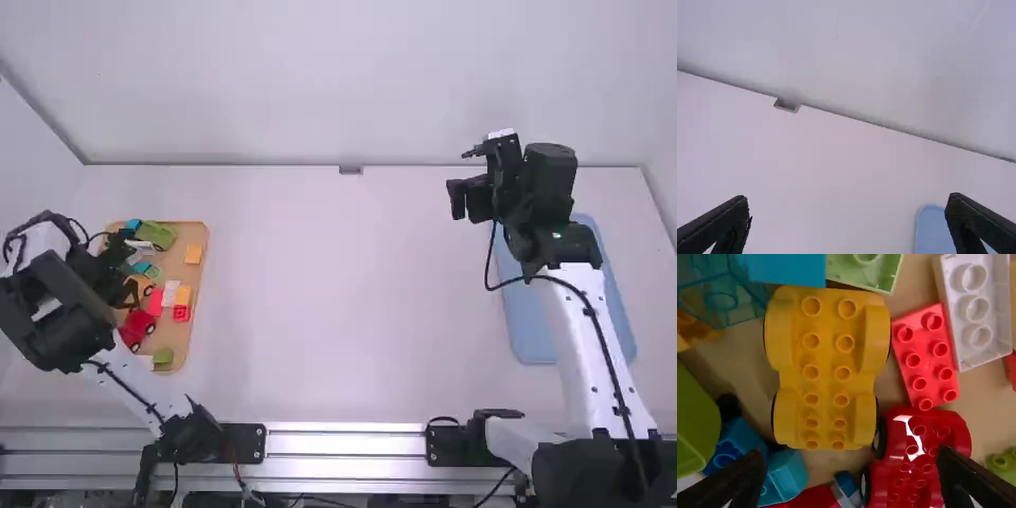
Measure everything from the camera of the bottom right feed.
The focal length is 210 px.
### tool tip to the red studded brick at (925, 356), in tool frame
Use centimeters. Roughly is fine. Reply in plain English.
In the tool frame, the red studded brick at (925, 356) is offset from the fingertips by 4 centimetres right, 3 centimetres up and 5 centimetres forward.

